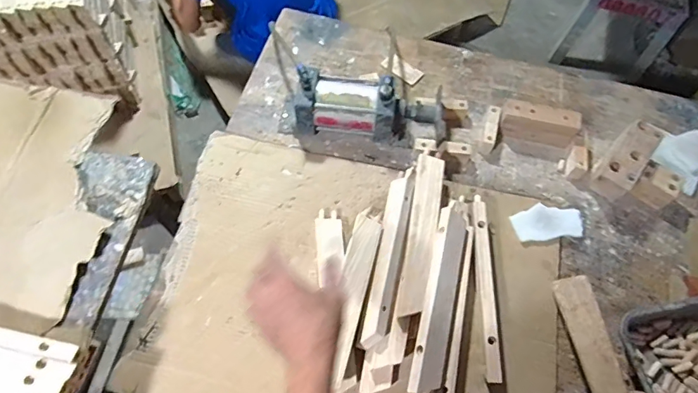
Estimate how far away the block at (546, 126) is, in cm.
89.7
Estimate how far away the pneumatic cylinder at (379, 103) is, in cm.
86.3
